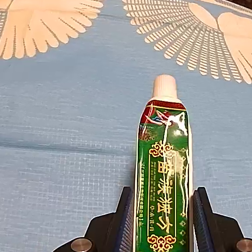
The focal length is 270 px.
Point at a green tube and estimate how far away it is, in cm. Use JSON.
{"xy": [162, 175], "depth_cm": 12.4}
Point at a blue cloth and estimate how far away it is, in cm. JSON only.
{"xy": [12, 127], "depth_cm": 20.4}
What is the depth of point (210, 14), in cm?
37.6
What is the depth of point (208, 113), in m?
0.271
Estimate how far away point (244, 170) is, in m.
0.236
